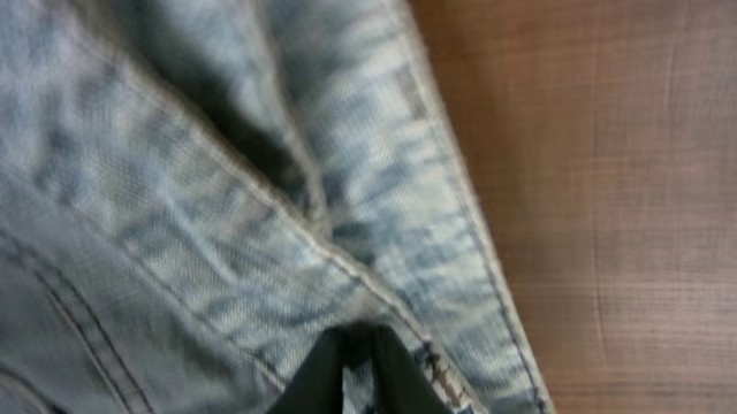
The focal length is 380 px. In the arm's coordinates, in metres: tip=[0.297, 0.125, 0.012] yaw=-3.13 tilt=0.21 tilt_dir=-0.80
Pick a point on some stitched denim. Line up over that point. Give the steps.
Stitched denim: at (238, 208)
Where the gripper would land: (374, 300)
Offset right in the image ≈ -0.043 m
Offset up in the image ≈ 0.026 m
Image right, in the arm's axes = (cos(yaw), sin(yaw)) = (cos(-3.13), sin(-3.13)) = (-1.000, -0.012)
Image up, in the arm's axes = (-sin(yaw), cos(yaw)) = (0.012, -1.000)
Move = offset right × image right + offset up × image up = -0.043 × (-1.000, -0.012) + 0.026 × (0.012, -1.000) = (0.043, -0.025) m
Target = tip + move = (0.297, 0.125) + (0.043, -0.025) = (0.340, 0.100) m
Length of the move = √(0.043² + (-0.025)²) = 0.050 m
Lined up to begin with (within 0.02 m)? 0.050 ≥ 0.02, so no
